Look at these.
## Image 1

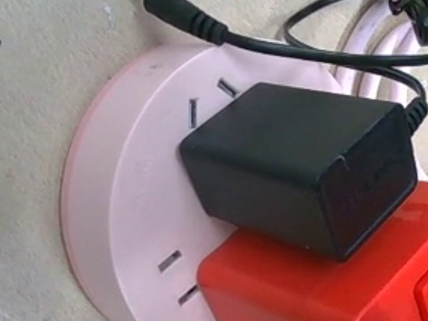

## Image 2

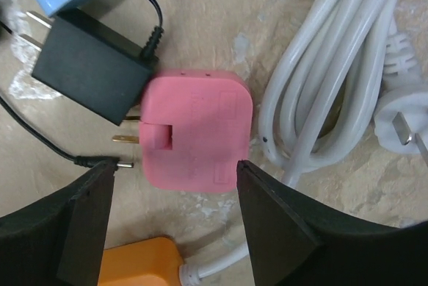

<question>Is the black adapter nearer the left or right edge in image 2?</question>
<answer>Left.</answer>
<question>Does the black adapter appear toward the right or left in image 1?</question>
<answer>Right.</answer>
